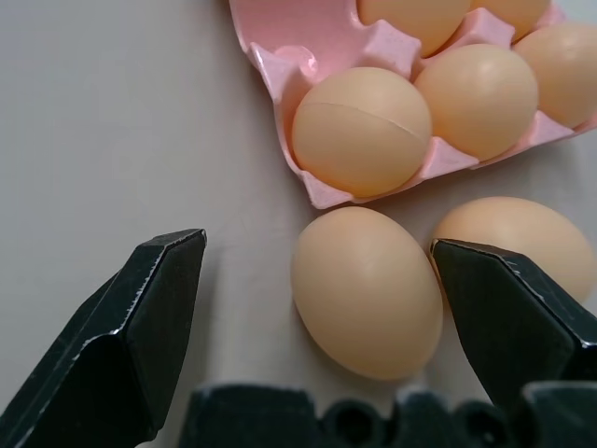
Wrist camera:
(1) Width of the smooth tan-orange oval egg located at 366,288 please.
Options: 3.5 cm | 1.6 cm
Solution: 3.5 cm
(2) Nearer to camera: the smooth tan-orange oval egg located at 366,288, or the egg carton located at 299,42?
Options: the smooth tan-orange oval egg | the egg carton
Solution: the smooth tan-orange oval egg
